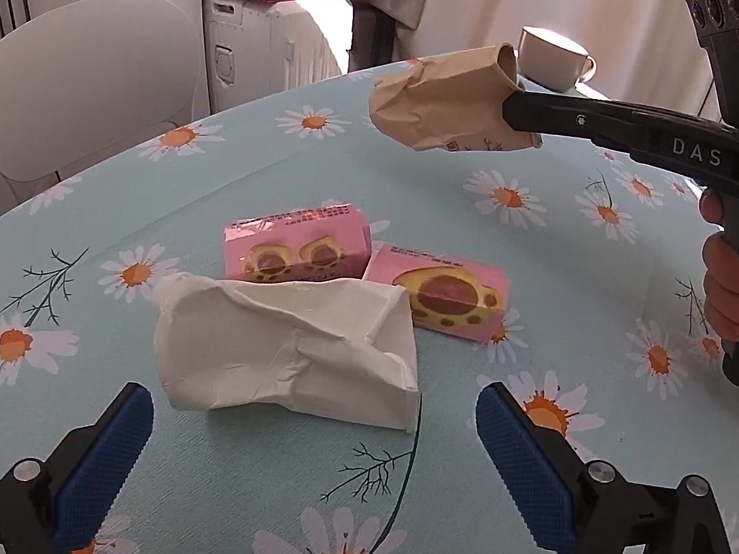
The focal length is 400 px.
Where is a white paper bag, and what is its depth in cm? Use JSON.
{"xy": [319, 349], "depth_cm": 12.8}
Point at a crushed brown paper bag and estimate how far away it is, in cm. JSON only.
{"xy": [445, 101], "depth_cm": 17.9}
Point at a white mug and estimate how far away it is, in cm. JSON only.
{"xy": [550, 60], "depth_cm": 39.9}
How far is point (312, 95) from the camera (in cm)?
33.1
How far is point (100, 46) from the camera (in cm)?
49.1
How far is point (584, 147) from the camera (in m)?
0.326
